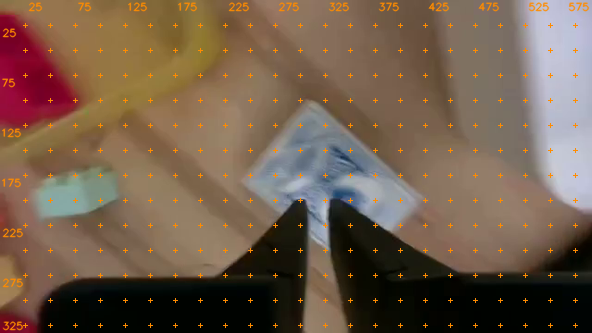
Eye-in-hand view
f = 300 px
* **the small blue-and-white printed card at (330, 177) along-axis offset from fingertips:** 9.4 cm
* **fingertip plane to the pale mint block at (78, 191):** 7.8 cm
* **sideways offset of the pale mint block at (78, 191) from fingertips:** Left 15.0 cm
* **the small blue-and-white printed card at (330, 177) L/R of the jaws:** Right
